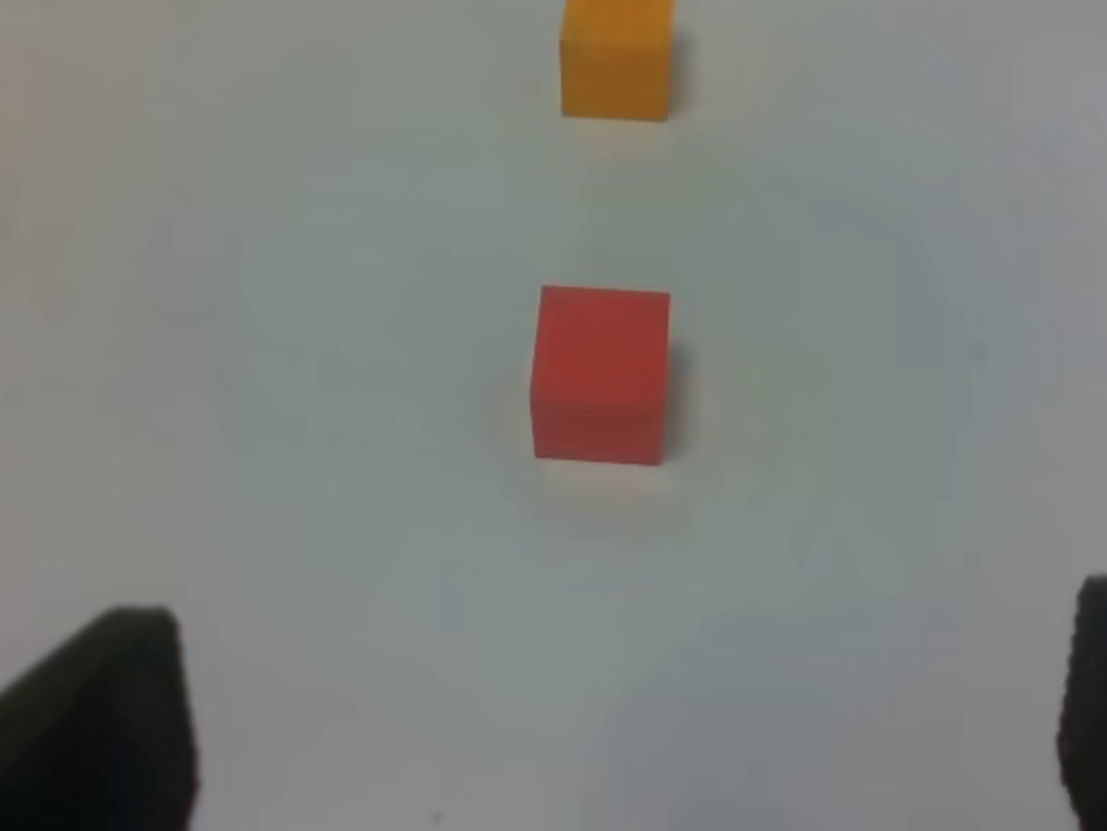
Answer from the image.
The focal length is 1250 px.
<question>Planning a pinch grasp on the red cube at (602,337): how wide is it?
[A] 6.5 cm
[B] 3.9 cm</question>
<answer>B</answer>
